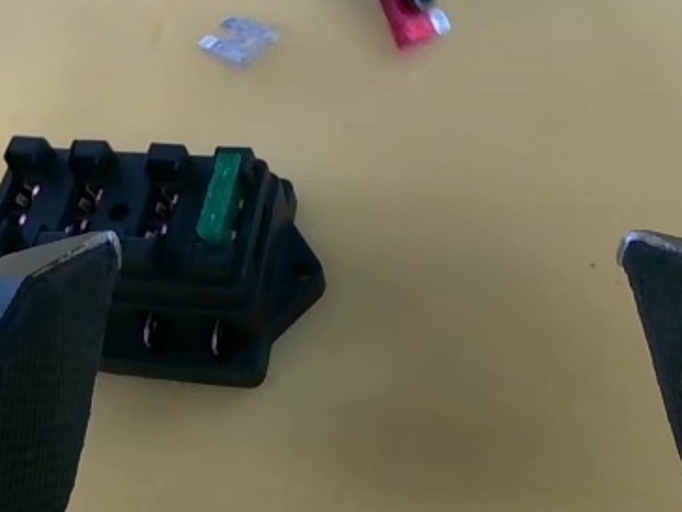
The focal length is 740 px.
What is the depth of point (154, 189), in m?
0.157
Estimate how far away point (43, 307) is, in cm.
7.6
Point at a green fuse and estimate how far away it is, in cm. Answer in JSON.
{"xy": [215, 223], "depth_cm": 14.1}
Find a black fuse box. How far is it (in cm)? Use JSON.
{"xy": [219, 266], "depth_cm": 14.0}
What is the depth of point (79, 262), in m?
0.088
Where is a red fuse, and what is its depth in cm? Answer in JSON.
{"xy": [410, 23], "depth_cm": 20.6}
